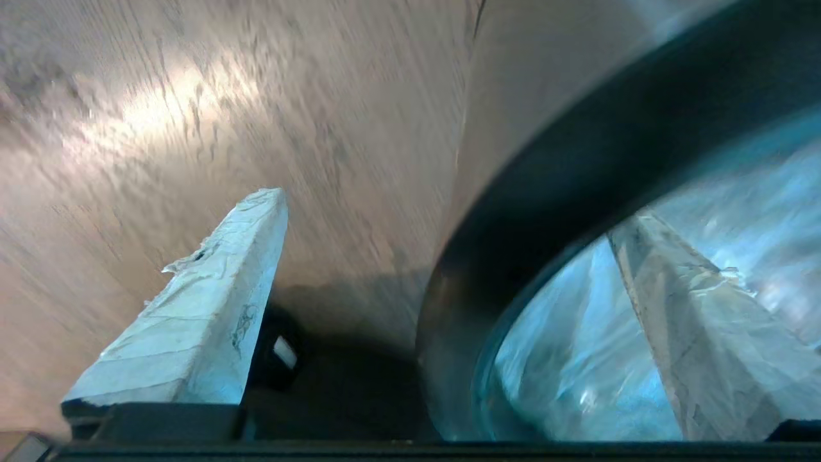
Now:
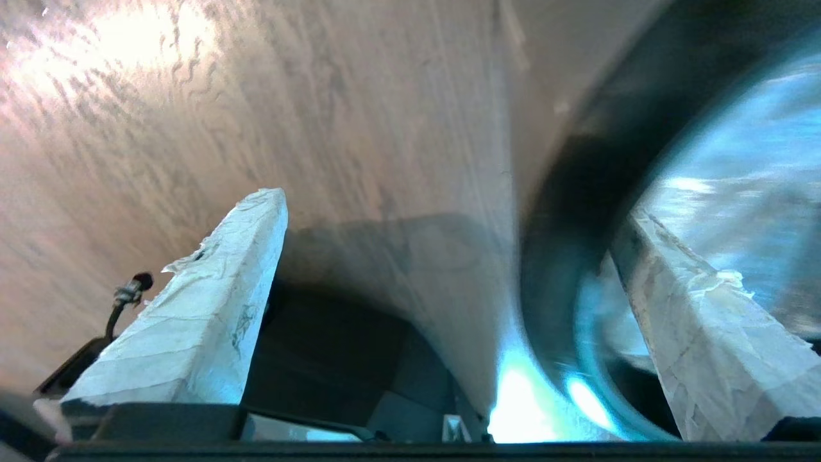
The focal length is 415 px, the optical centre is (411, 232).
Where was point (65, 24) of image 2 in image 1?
[107, 124]
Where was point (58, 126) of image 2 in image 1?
[106, 207]
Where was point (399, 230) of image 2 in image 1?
[413, 280]
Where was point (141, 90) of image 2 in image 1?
[172, 172]
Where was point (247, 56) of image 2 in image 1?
[258, 137]
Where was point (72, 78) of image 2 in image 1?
[115, 167]
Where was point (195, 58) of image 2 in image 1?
[214, 142]
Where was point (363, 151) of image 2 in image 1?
[371, 211]
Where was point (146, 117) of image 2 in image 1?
[178, 195]
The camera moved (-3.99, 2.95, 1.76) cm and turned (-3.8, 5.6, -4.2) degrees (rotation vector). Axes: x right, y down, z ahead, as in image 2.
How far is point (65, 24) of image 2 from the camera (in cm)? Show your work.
In image 1: (107, 124)
Lens distortion: small
Without the rotation = (107, 124) rotated by (3.8, -5.6, 4.2) degrees = (43, 58)
Disparity in y = 58 - 24 = 34 px
Pixels from centre = 58 - 232 = -174 px
Depth = (focal length · move down - pixels from centre · move ahead) / disparity = (415 · 2.95 - (-174) · 1.76) / 34 = (1224.25 - (-306.24)) / 34 = 1530.49 / 34 = 45.0 cm
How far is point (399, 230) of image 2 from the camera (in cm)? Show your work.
In image 1: (413, 280)
Lens distortion: small
Without the rotation = (413, 280) rotated by (3.8, -5.6, 4.2) degrees = (370, 251)
Disparity in x = 370 - 399 = -29 px
Pixels from centre = 370 - 411 = -41 px
Depth = (focal length · move right - pixels from centre · move ahead) / disparity = (415 · (-3.99) - (-41) · 1.76) / (-29) = (-1655.85 - (-72.16)) / (-29) = -1583.69 / (-29) = 54.6 cm
